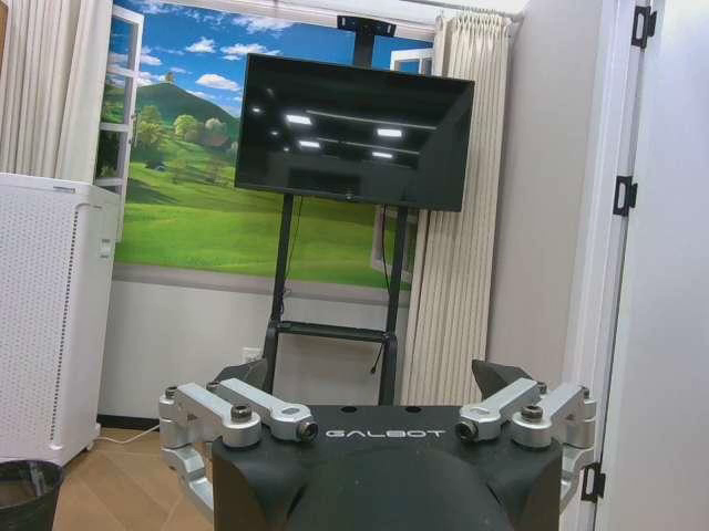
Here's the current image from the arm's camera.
Range to the point at (205, 95)?
2.03 metres
Which has the larger distance to the camera, the point at (22, 224) or the point at (163, 379)?
the point at (163, 379)
Could you estimate how far the point at (129, 273) is from the camera?
2.02 metres
